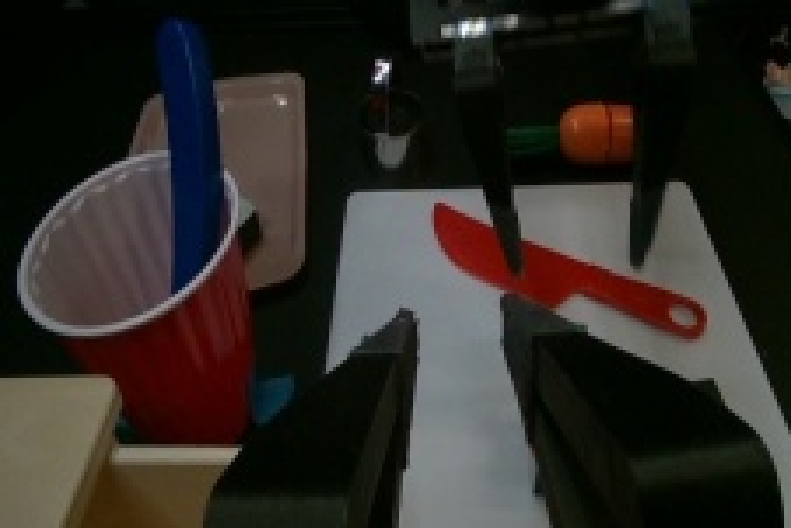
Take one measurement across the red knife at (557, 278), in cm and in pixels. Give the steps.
Actual size ≈ 17.3 cm
Opposite edges: (436, 232), (701, 333)
Size in the image = √((701 − 436)² + (333 − 232)²) = 284 px
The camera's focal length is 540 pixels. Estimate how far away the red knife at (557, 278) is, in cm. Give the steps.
Depth = focal length × actual size ÷ size in the image = 540 × 17.3 ÷ 284 = 32.9 cm
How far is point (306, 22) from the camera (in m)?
0.551
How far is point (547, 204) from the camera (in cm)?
38.8
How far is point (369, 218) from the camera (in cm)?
38.6
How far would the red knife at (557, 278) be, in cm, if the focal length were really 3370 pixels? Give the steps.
Depth = focal length × actual size ÷ size in the image = 3370 × 17.3 ÷ 284 = 205.3 cm
